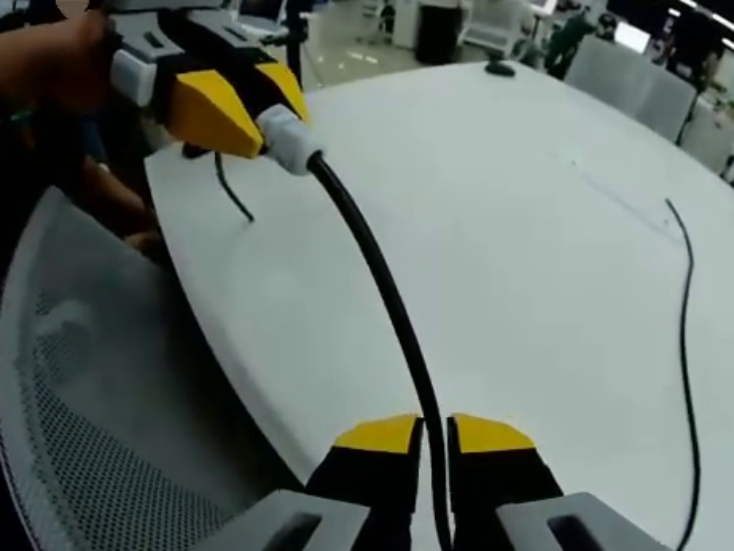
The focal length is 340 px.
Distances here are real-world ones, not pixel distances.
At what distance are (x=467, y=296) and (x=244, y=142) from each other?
0.26 m

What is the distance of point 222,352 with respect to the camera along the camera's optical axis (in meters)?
0.28

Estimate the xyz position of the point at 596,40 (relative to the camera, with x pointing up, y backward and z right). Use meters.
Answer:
(0.813, -0.745, 0.758)

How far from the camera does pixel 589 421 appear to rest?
224 mm

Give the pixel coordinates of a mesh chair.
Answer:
[86, 400]

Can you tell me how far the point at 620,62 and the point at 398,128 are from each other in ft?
2.97

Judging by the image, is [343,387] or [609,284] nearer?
[343,387]

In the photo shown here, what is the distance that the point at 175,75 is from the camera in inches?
3.97

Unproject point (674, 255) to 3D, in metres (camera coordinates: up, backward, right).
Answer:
(0.021, -0.348, 0.454)

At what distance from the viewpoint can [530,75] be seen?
869mm

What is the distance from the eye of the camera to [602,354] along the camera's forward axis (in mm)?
264

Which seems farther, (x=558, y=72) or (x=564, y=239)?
(x=558, y=72)

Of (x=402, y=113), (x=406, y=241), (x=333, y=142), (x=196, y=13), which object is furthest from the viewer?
(x=402, y=113)

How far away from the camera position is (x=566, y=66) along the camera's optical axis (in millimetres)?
1834

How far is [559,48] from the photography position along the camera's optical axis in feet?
6.07

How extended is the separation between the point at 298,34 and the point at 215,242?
582 millimetres

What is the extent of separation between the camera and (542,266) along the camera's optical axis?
0.34m

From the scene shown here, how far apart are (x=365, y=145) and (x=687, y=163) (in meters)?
0.89
